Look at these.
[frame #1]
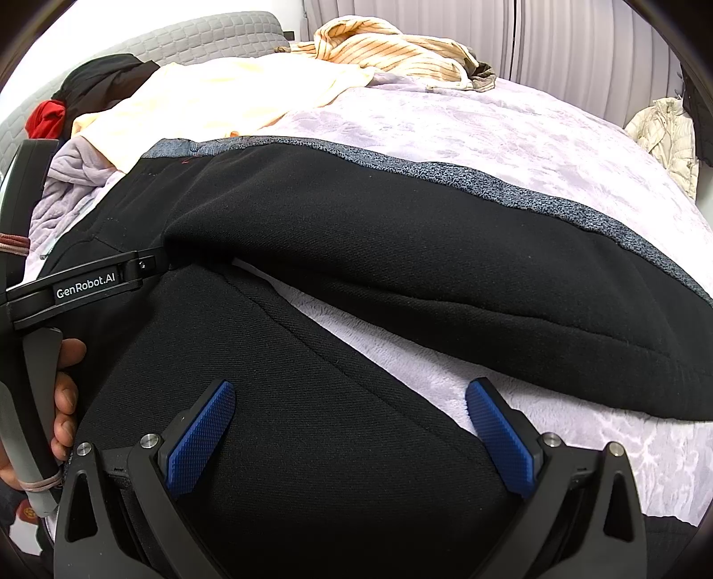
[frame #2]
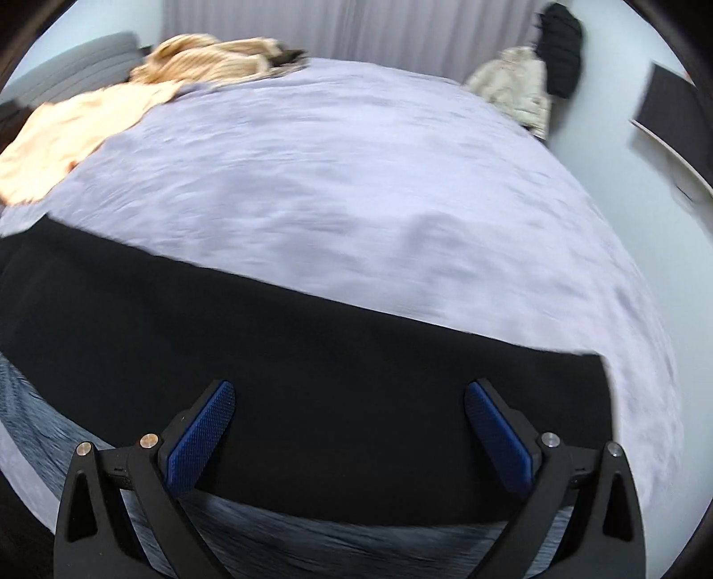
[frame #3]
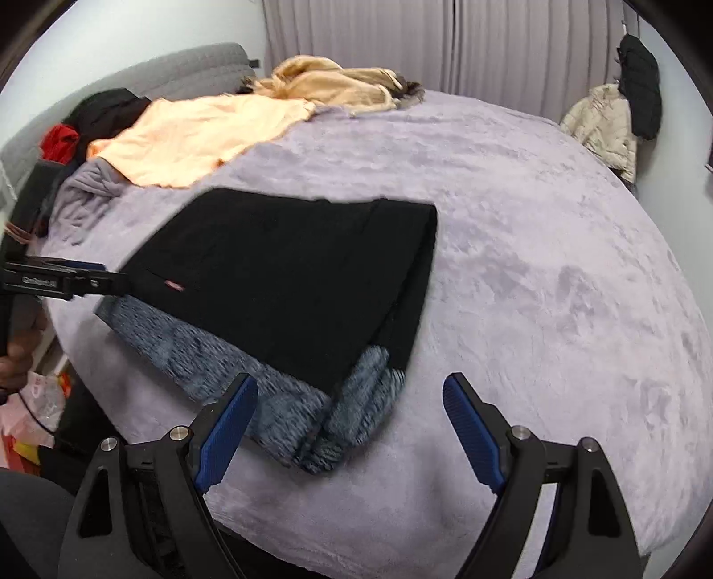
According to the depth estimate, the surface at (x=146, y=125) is 50.2 cm from the camera.
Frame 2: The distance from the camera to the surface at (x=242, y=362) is 11.4 cm.
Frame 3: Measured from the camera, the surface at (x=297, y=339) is 15.0 cm away.
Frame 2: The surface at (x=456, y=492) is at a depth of 8.4 cm.
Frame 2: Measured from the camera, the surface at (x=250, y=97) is 39.6 cm away.
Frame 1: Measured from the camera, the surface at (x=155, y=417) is 8.7 cm away.
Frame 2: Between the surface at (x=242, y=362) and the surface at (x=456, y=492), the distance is 10.8 cm.
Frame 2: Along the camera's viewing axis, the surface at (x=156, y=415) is 9.1 cm out.
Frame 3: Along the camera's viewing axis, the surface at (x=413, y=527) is 11.5 cm out.
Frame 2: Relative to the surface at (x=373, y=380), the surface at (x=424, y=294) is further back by 4.8 cm.
